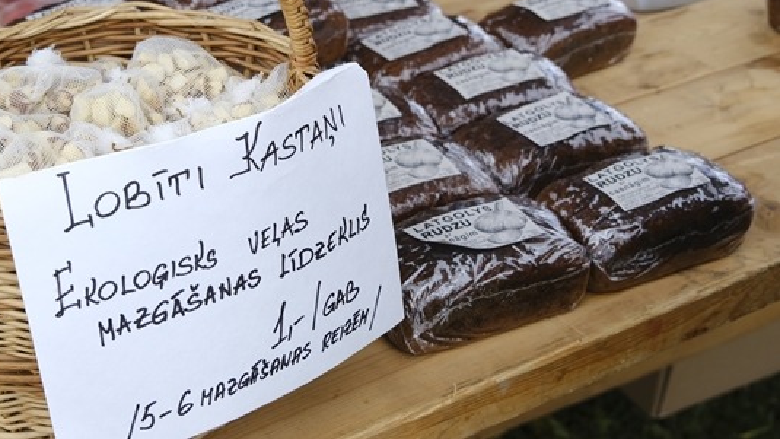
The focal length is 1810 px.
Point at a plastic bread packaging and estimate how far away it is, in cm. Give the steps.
Position in the image: (650, 213)
Edges: (540, 201), (753, 207)
Span in the image = √((753 − 540)² + (207 − 201)²) = 213 px
Real span ≈ 17.1 cm
Distance from the camera = focal length × real span / span in the image = 1810 × 17.1 / 213 = 145.3 cm
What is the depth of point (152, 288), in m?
1.261
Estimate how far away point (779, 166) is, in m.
1.583
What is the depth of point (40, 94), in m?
1.397
